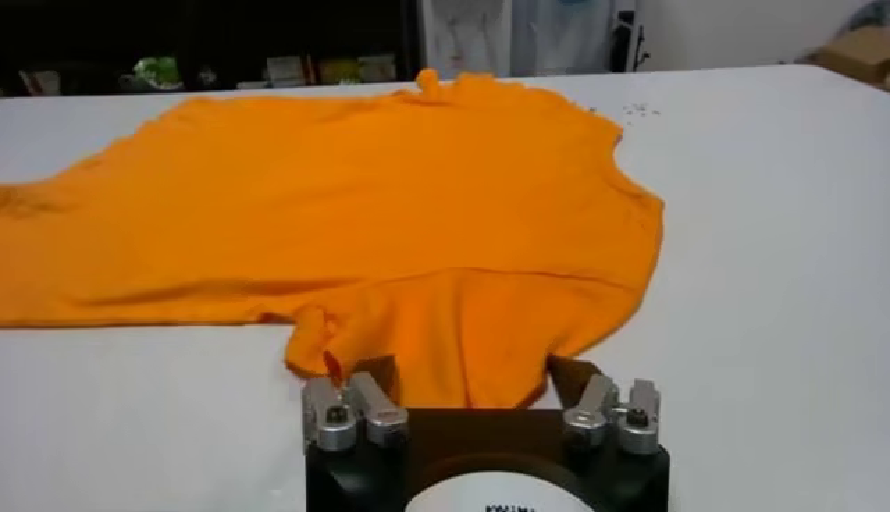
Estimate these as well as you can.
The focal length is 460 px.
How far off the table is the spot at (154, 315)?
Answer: 0.0 inches
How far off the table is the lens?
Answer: 7.2 inches
